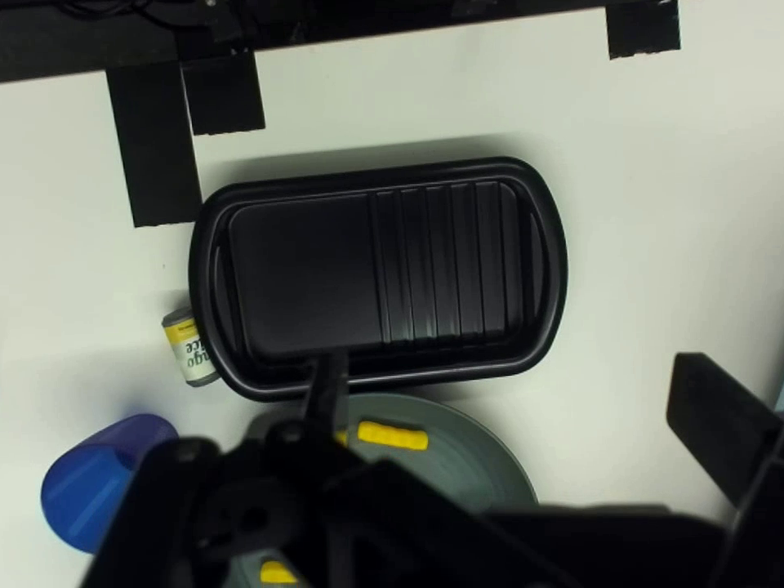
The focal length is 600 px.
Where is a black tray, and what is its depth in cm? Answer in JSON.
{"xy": [389, 264], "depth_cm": 44.0}
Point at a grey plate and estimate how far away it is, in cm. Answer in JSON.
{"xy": [465, 466], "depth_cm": 47.1}
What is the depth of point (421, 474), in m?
0.471
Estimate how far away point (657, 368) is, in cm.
46.8
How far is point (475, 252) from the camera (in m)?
0.441
